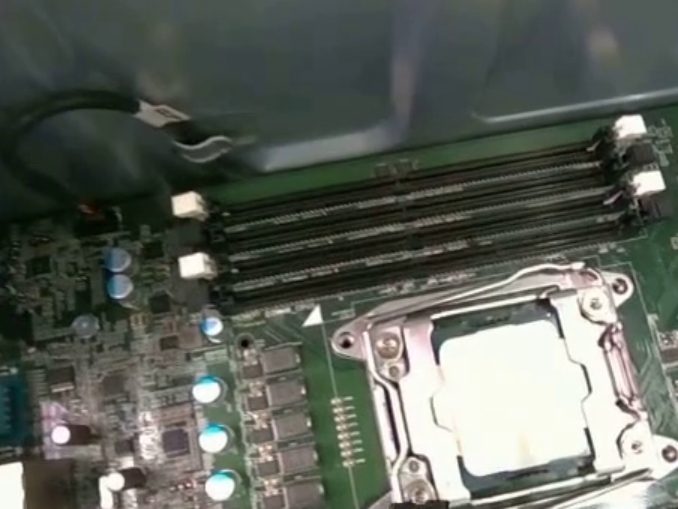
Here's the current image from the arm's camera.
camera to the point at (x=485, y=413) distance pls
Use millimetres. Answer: 177mm.
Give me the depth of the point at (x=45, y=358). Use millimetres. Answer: 195mm.
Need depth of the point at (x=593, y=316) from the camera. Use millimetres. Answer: 186mm.
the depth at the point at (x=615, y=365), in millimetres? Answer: 182mm.
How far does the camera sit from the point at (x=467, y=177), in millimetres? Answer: 205mm.
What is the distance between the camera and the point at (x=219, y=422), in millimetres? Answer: 186mm.
